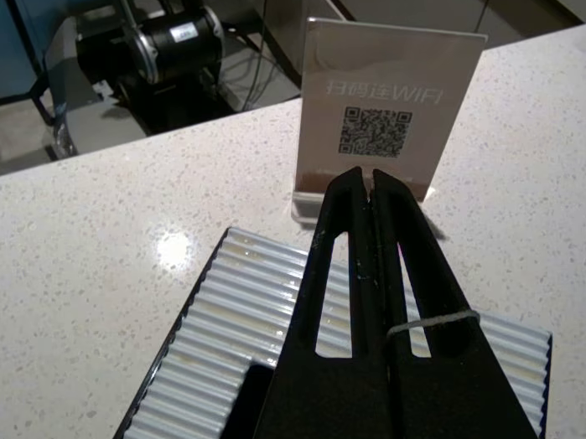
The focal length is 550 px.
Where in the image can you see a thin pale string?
(433, 322)

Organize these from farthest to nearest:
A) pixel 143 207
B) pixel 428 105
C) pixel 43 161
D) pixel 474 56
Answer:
pixel 43 161, pixel 143 207, pixel 428 105, pixel 474 56

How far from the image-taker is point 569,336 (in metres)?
0.373

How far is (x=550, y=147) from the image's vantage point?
0.480 m

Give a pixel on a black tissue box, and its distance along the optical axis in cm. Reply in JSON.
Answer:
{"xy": [253, 320], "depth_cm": 19.5}

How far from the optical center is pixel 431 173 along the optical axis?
397 mm

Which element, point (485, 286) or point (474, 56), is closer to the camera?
point (474, 56)

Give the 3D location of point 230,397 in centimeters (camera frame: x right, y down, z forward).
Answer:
(-2.1, 5.8, 17.9)

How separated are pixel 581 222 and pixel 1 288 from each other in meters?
0.435

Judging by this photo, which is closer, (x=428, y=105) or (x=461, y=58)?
(x=461, y=58)

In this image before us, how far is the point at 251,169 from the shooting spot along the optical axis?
1.458ft

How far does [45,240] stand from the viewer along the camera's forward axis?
39.3 centimetres

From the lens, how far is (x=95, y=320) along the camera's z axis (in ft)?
1.182

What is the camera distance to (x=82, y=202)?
414 mm

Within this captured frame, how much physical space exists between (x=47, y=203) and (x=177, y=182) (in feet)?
0.312

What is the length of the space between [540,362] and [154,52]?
1072 mm

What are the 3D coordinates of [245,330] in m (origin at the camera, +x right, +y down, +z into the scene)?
(-0.017, 0.039, 0.192)

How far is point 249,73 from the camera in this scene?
1425 millimetres

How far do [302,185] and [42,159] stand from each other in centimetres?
130.1
